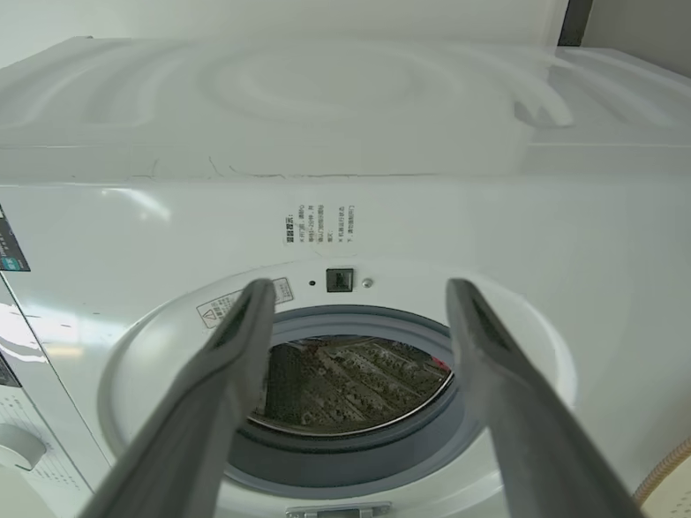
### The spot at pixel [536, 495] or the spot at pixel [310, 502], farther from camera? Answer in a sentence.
Seen from the camera, of the spot at pixel [536, 495] and the spot at pixel [310, 502] the further one is the spot at pixel [310, 502].

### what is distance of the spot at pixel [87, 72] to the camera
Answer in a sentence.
Relative to the camera, the spot at pixel [87, 72] sits at a depth of 49.1 cm.

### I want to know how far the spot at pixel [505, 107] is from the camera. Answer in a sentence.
From where the picture was taken, the spot at pixel [505, 107] is about 43.0 cm away.

